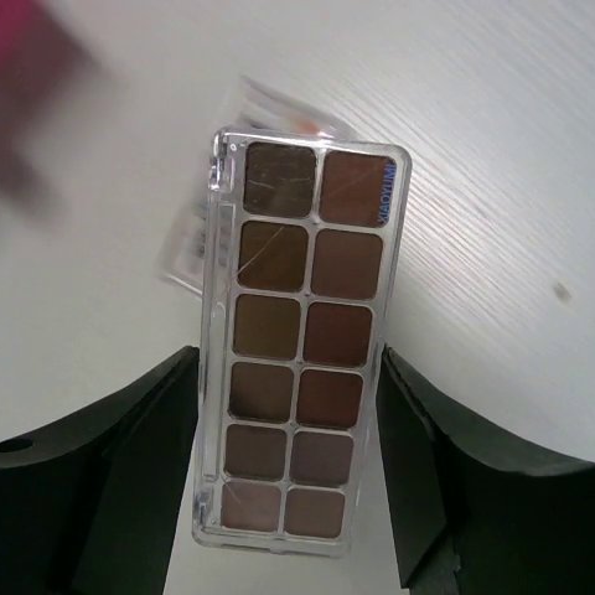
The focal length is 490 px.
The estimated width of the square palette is 5.0 centimeters.
